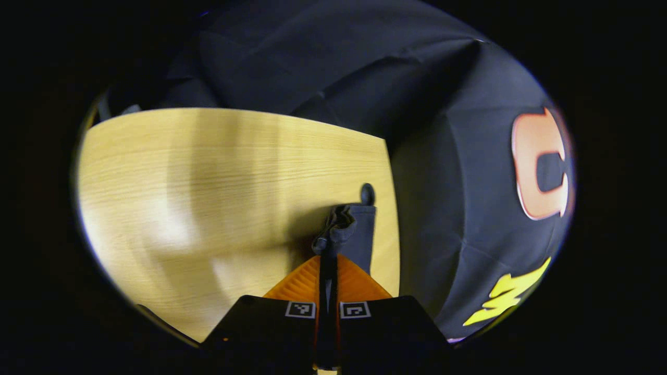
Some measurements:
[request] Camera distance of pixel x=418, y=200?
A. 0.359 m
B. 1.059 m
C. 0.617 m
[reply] A.
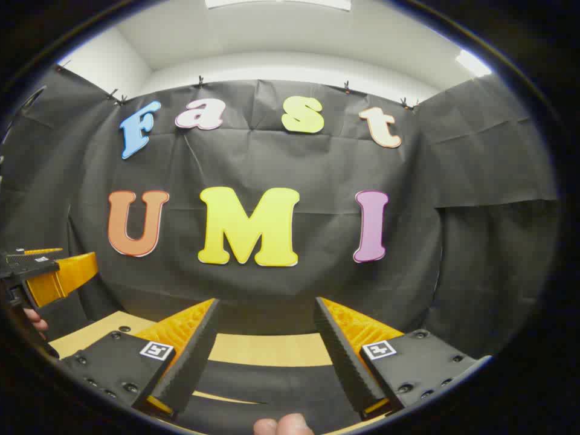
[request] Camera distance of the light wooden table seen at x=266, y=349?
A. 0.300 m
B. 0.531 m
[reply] B.
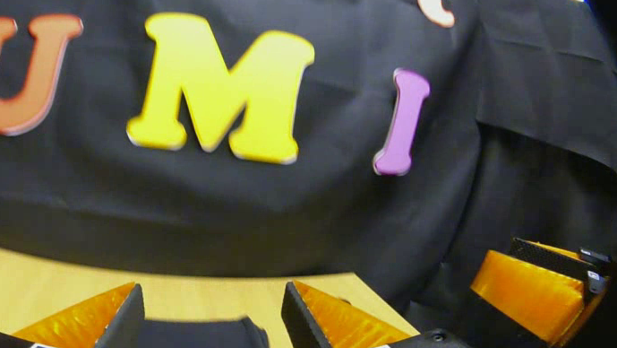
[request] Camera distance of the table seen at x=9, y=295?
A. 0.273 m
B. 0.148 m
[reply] A.
